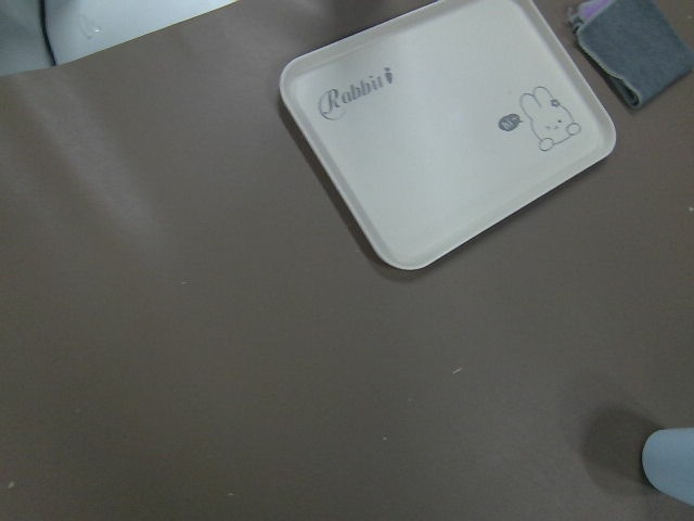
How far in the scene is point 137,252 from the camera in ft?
1.33

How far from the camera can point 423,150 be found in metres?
0.48

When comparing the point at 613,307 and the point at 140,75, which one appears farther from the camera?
the point at 613,307

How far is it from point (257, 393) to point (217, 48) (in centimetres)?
30.8

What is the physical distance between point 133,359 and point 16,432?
3.58 inches

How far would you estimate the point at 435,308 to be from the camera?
1.487 ft

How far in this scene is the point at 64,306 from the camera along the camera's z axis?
38.4 cm

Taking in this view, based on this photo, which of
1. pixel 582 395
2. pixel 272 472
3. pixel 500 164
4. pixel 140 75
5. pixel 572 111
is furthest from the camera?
pixel 572 111

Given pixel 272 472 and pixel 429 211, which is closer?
pixel 272 472

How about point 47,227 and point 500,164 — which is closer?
point 47,227

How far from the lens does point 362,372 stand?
42.5 cm

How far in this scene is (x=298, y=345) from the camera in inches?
16.44

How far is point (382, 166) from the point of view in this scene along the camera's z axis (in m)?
0.47

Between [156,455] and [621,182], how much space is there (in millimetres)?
514

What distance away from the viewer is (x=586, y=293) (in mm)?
493

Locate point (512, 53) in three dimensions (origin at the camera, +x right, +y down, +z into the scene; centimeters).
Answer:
(17.5, -22.3, 53.5)

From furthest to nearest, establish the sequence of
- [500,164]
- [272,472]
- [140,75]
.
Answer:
[500,164] > [140,75] > [272,472]

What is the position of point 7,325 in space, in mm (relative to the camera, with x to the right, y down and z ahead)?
(-252, 46, 372)

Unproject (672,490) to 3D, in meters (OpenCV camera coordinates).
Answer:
(0.282, 0.197, 0.435)

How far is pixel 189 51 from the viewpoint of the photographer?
0.45 m

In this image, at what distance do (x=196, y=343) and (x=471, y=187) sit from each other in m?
0.29

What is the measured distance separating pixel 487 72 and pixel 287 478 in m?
0.43

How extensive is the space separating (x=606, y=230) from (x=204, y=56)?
0.43m
